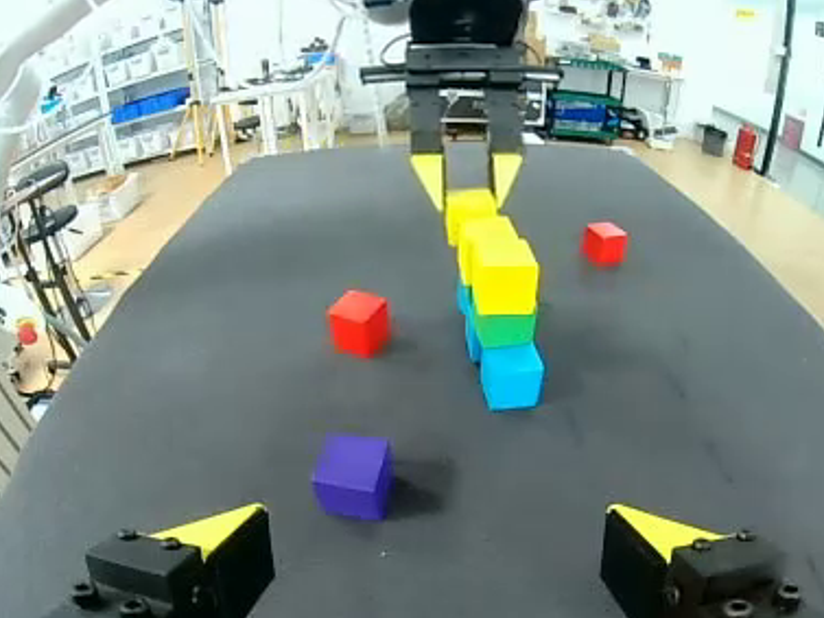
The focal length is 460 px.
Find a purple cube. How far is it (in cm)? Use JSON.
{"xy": [355, 464], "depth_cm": 20.3}
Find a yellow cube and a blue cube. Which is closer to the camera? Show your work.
Yellow cube: at (505, 263), depth: about 22.6 cm
Blue cube: at (514, 367), depth: about 25.6 cm
Depths: 22.6 < 25.6
Closer to the camera: yellow cube
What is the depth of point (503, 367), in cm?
25.6
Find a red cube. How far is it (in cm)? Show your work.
Location: (359, 317)
Opposite edges: (358, 291), (358, 354)
Apparent span = 354 - 291 = 63 px
Actual span: about 4.3 cm
Depth = focal length * actual span / apparent span = 460 * 4.3 / 63 = 31.4 cm
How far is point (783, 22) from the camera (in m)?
2.558
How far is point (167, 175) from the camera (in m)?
3.171
